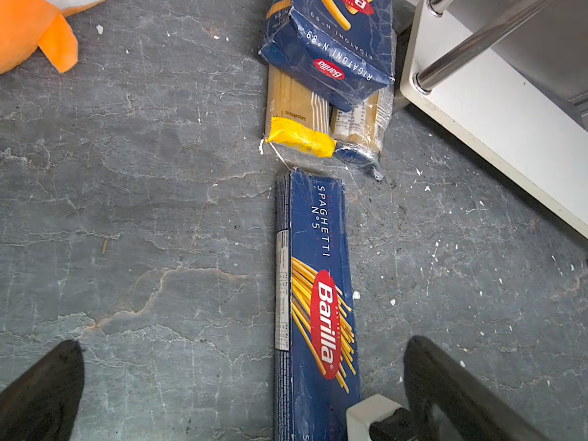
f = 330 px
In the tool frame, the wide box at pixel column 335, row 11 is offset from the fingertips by 103 millimetres to the right, 74 millimetres up and 333 millimetres forward.
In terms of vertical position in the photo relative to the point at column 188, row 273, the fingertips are further down.
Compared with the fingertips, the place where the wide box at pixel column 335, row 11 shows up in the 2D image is higher.
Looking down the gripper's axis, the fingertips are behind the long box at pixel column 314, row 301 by 153 millimetres.
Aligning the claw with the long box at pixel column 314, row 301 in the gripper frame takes 64 millimetres to the right and 140 millimetres down.
